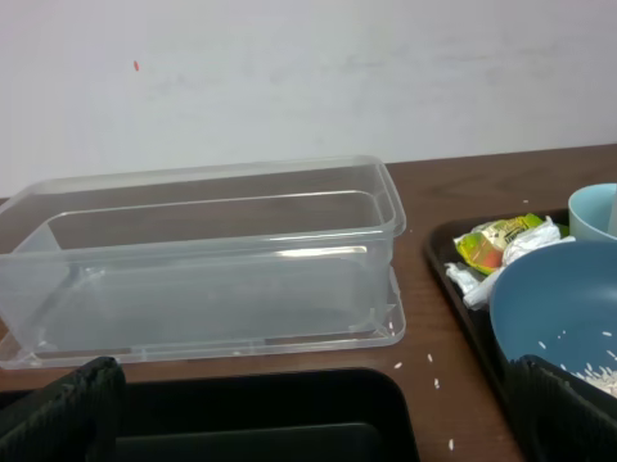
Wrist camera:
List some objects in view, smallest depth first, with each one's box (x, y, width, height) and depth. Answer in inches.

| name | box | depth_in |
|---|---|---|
| crumpled white tissue | [445, 263, 40, 31] | 13.5 |
| yellow snack wrapper | [455, 214, 89, 61] | 14.3 |

